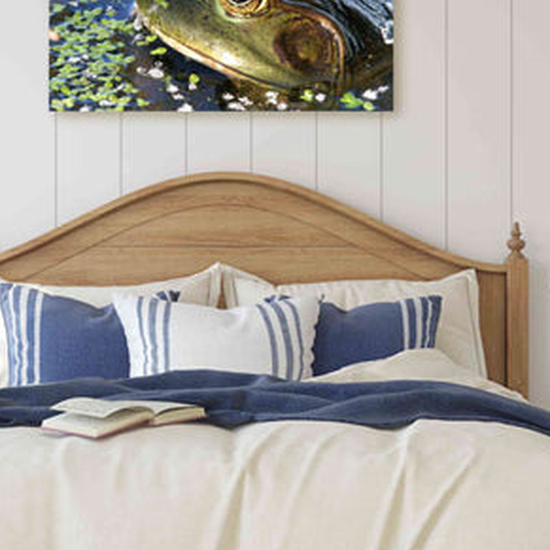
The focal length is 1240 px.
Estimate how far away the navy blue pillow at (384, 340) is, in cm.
368.8
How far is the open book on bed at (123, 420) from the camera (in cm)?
276.2
